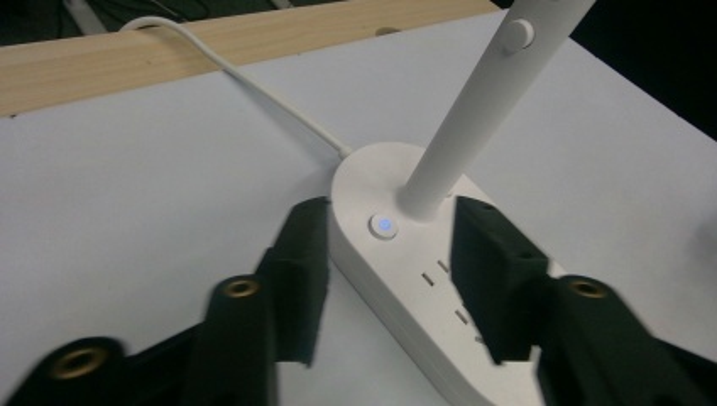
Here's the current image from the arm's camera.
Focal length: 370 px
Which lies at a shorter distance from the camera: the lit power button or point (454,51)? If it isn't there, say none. The lit power button
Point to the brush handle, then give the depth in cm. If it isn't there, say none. none
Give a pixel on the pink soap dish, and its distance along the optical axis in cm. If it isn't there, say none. none
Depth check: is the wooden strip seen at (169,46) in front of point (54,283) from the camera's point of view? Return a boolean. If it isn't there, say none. False
